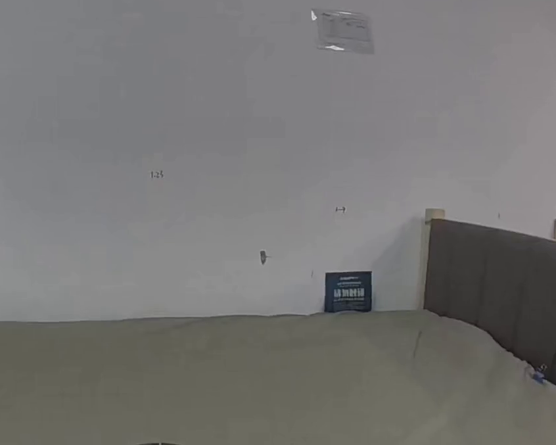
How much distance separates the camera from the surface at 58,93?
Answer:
approximately 108.8 centimetres
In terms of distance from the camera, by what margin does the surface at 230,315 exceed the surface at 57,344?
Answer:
approximately 42.4 centimetres
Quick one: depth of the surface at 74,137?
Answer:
approximately 111.0 centimetres
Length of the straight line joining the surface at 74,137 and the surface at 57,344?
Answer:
approximately 69.3 centimetres
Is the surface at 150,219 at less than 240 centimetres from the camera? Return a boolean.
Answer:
true
